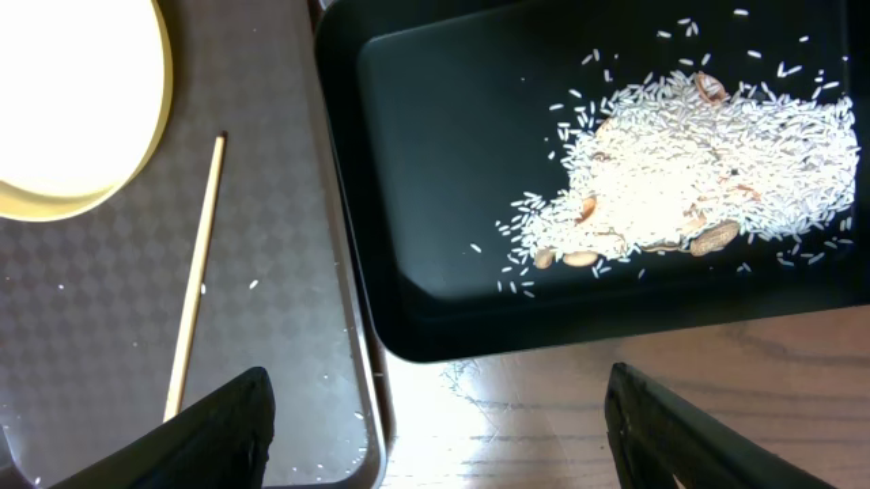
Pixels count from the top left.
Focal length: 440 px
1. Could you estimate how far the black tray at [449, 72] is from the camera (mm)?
242mm or so.
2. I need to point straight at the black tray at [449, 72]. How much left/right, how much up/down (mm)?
9mm to the right and 56mm up.
